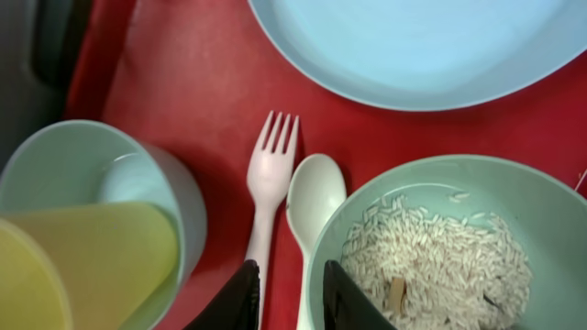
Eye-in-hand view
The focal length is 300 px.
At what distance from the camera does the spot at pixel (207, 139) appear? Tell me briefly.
Looks like 7.3 inches.
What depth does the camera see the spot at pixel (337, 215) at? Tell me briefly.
Estimated at 5.6 inches.
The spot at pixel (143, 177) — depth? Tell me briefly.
The spot at pixel (143, 177) sits about 7.6 inches away.
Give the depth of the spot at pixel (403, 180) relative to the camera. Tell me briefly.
About 5.8 inches.
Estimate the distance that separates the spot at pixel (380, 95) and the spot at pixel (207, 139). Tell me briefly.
Approximately 4.1 inches.
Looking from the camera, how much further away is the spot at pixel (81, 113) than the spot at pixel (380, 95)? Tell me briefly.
Roughly 1.7 inches farther from the camera.
